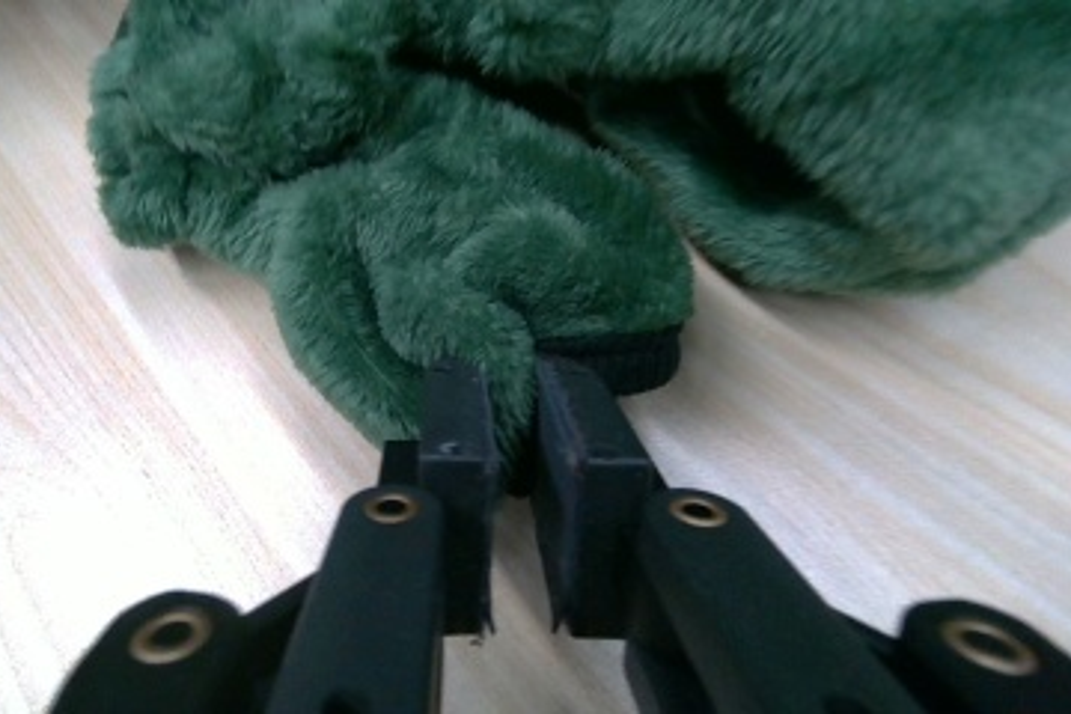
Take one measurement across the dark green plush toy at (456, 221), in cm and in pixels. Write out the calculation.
Actual size: about 15.4 cm
Edges: (111, 221), (1054, 221)
Size in pixels = 1054 - 111 = 943 px
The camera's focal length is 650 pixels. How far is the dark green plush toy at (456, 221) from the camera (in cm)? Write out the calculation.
Depth = focal length * actual size / size in pixels = 650 * 15.4 / 943 = 10.6 cm
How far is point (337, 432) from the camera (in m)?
0.130
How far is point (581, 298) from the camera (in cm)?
9.6
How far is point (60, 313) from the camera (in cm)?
15.0
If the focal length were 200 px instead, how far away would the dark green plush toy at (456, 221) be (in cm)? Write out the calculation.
Depth = focal length * actual size / size in pixels = 200 * 15.4 / 943 = 3.3 cm
